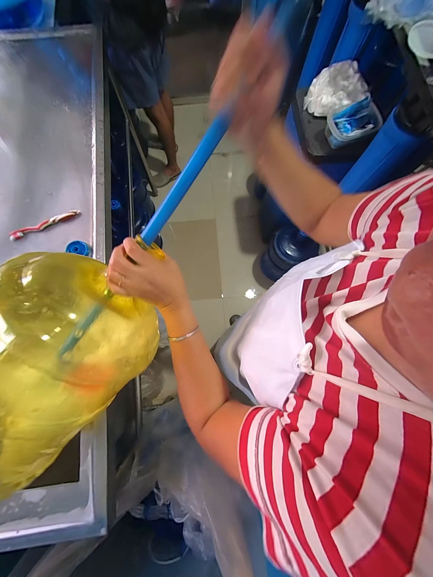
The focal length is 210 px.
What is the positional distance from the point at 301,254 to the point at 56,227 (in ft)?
3.547

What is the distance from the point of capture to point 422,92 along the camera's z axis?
0.553 m

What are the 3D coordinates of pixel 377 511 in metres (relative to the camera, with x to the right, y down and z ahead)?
(0.099, 0.138, 0.129)

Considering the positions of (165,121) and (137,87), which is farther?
(165,121)

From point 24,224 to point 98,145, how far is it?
0.324m

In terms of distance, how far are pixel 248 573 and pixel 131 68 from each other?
1.735 metres

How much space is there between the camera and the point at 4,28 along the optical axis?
29.55 inches

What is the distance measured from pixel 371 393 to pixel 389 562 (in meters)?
0.089

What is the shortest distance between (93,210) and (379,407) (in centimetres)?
72.8

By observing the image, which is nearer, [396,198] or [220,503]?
[396,198]

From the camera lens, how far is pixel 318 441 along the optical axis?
0.172m

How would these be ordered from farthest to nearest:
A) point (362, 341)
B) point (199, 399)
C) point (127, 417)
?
point (127, 417) → point (199, 399) → point (362, 341)

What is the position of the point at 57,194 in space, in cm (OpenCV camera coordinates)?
(-47.0, -27.8, 62.1)

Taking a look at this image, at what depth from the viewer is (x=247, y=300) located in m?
1.460

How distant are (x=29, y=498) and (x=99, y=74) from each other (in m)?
1.441

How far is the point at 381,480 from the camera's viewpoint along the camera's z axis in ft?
0.453

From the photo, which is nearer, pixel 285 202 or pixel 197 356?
pixel 197 356

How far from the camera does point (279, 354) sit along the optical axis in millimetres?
254

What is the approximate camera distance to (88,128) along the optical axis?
2.143 feet

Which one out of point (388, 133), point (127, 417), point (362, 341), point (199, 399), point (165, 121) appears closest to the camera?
point (362, 341)

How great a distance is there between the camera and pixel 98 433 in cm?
50.0

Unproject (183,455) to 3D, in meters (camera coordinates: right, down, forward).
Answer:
(-0.100, 0.502, 0.629)

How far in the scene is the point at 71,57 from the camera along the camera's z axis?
2.703 ft
